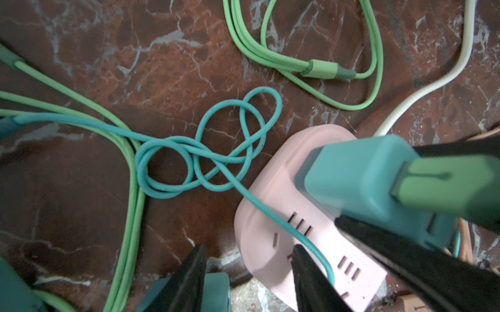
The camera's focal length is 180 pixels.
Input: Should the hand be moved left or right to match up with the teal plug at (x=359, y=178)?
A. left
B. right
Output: B
